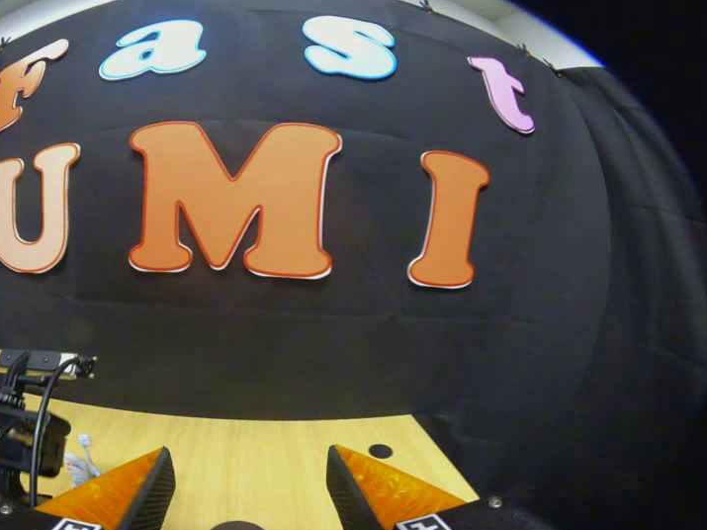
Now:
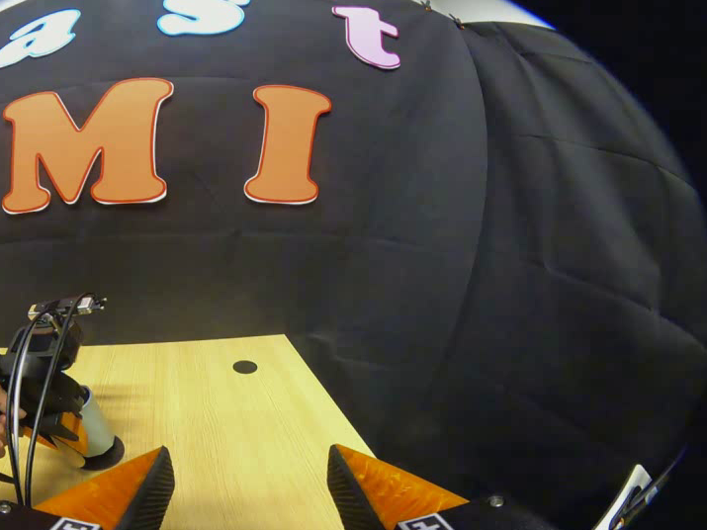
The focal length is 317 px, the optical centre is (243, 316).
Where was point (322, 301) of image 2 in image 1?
[459, 384]
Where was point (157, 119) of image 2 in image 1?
[325, 179]
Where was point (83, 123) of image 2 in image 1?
[237, 171]
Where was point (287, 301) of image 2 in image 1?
[423, 384]
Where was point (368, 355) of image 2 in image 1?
[488, 436]
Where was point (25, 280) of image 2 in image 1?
[147, 345]
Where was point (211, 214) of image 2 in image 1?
[374, 294]
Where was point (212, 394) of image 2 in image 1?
hidden
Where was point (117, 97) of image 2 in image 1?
[276, 144]
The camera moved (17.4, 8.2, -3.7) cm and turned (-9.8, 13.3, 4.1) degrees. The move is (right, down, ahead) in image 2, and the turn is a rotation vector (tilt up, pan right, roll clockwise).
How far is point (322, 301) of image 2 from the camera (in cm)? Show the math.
Match in image 1: (459, 384)
Lens distortion: too large to triangulate
Depth by eye ≈ 79.6 cm
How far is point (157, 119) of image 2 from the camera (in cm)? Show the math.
Match in image 1: (325, 179)
Lens distortion: too large to triangulate
Depth by eye ≈ 49.4 cm
